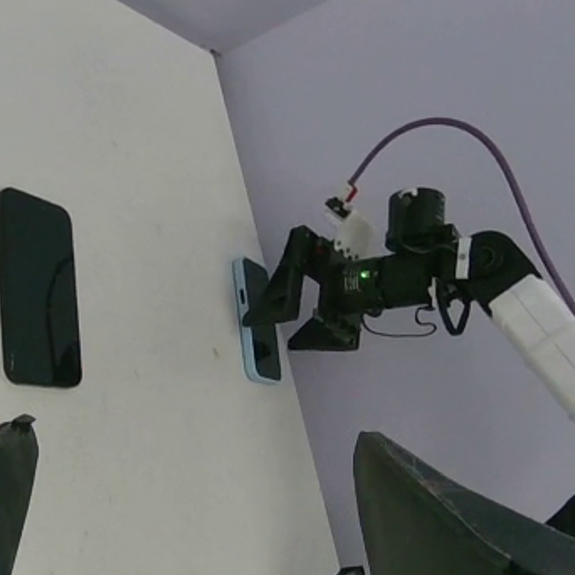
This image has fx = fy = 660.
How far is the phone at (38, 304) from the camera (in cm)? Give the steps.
Actual size ≈ 14.6 cm
Edge pixels: (32, 196), (43, 385)
Size in the image = √((43 - 32)² + (385 - 196)²) = 189 px
Distance from the camera = focal length × actual size / size in the image = 660 × 14.6 / 189 = 51.0 cm
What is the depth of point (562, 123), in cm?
73.1
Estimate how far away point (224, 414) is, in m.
0.696
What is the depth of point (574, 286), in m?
0.744
